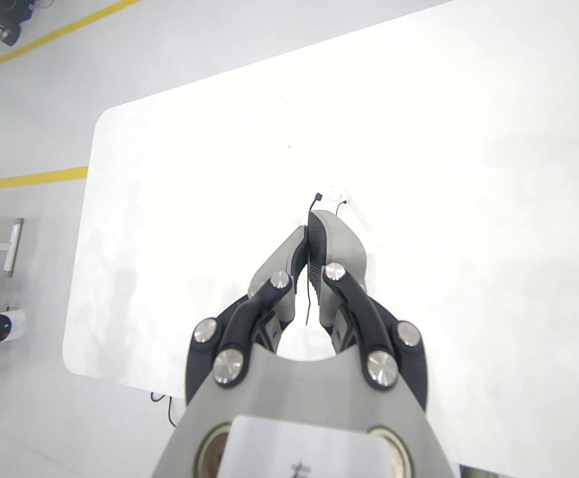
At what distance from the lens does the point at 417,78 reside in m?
0.291

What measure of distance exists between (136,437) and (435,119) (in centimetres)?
198.0

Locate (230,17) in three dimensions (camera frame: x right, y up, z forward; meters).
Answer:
(-0.519, 1.396, 1.370)

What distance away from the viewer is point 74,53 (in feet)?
6.107

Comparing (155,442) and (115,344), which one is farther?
(155,442)

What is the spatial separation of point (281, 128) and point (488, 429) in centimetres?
48.3

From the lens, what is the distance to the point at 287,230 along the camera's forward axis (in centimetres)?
32.2

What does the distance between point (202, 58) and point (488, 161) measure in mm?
1835

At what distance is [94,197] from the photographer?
0.460 metres

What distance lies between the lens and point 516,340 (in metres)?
0.228

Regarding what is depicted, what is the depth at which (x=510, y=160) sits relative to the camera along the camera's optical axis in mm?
248

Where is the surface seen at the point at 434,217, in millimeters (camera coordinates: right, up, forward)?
(169, 8, 266)

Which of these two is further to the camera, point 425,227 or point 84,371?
point 84,371

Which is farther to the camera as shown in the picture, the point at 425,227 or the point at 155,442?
the point at 155,442

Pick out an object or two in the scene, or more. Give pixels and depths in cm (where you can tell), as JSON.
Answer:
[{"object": "short black strand", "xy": [345, 202]}, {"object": "table", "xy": [180, 159], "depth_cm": 40.4}, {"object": "thin black zip tie", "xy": [309, 290]}]

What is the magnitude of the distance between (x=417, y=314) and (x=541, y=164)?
0.232 metres

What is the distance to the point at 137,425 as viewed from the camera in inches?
45.31

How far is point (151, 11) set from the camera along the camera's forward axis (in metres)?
1.608
